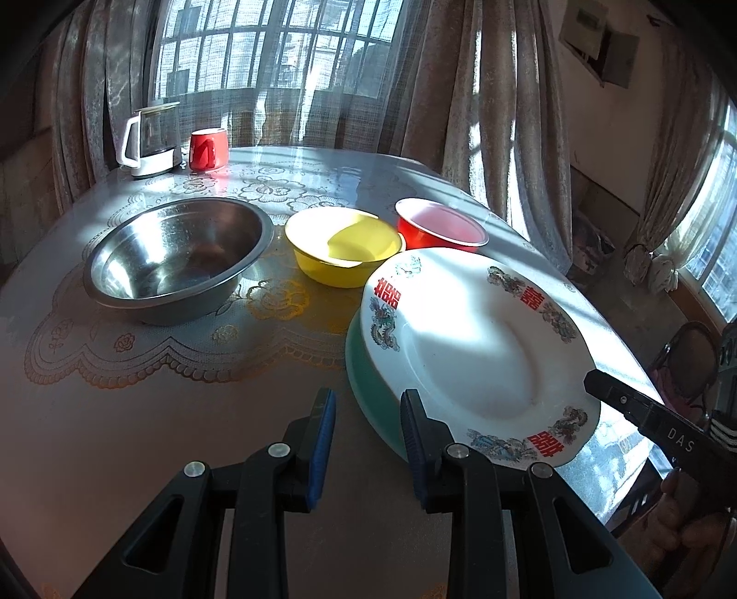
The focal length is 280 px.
The spot at pixel [383, 485] — depth?
A: 82 mm
B: 258 mm
C: 145 mm
D: 460 mm
Answer: C: 145 mm
So is the spot at pixel [365, 321] further from the camera than 80 mm, would you say?
A: No
B: Yes
Answer: B: Yes
The spot at pixel [313, 193] or the spot at pixel [512, 280], farther from camera?
A: the spot at pixel [512, 280]
B: the spot at pixel [313, 193]
Answer: B: the spot at pixel [313, 193]
